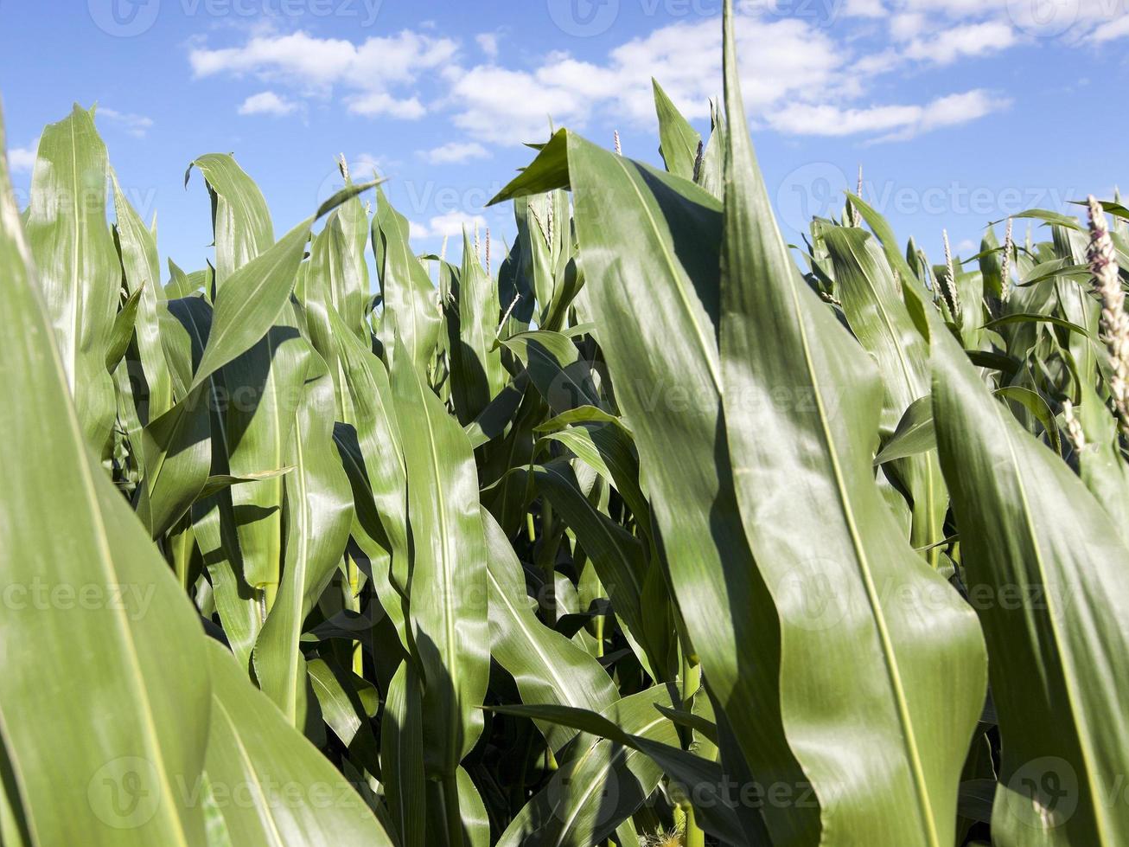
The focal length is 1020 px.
* **camera-to-green corn leaf seen at [677, 428] distance:** 60 centimetres
